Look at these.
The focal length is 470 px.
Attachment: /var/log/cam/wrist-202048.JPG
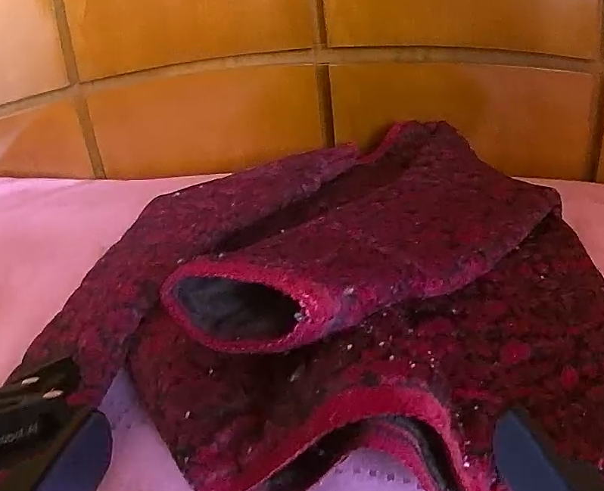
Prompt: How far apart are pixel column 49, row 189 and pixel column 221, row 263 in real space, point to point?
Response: Roughly 624 mm

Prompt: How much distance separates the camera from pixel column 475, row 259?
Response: Roughly 312 mm

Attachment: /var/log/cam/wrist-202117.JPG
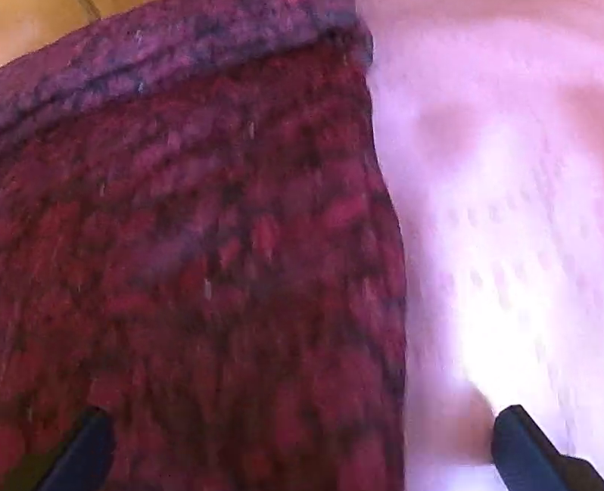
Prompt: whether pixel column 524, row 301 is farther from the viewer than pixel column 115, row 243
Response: No

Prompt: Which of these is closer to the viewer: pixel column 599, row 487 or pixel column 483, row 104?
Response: Pixel column 599, row 487

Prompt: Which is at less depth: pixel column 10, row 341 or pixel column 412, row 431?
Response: Pixel column 412, row 431

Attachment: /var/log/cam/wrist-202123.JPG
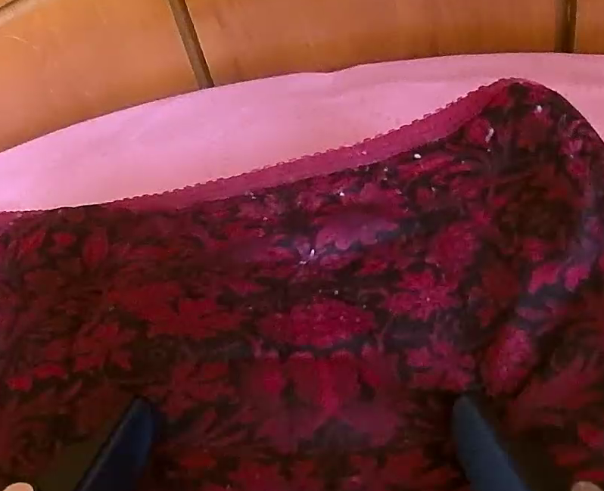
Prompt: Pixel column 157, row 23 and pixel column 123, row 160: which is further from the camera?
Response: Pixel column 157, row 23

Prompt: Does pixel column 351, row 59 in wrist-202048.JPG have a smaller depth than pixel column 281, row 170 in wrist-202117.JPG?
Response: No

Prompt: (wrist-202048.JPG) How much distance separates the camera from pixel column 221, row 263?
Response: Roughly 208 mm

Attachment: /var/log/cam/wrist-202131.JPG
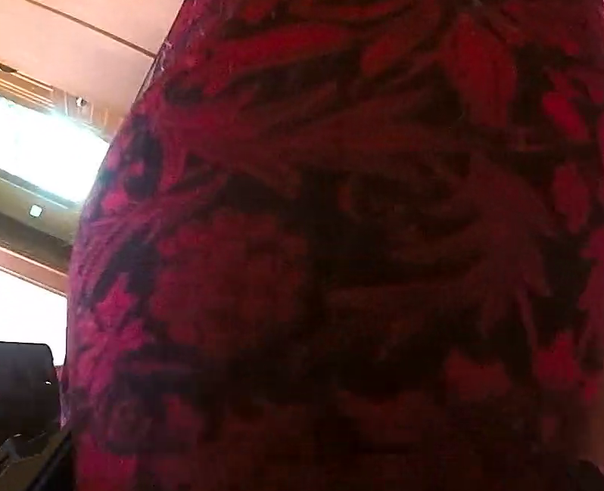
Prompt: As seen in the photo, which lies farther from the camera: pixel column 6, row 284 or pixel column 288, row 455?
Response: Pixel column 6, row 284

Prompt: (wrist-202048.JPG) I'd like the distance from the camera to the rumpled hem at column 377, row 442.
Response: Roughly 166 mm

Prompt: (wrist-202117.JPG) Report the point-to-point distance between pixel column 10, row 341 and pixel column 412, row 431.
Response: Roughly 152 mm

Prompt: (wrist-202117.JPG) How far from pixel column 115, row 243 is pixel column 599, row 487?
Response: Roughly 175 mm

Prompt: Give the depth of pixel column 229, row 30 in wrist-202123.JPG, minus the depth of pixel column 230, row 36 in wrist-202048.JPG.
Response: -201 mm

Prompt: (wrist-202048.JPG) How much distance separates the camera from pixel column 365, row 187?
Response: Roughly 493 mm

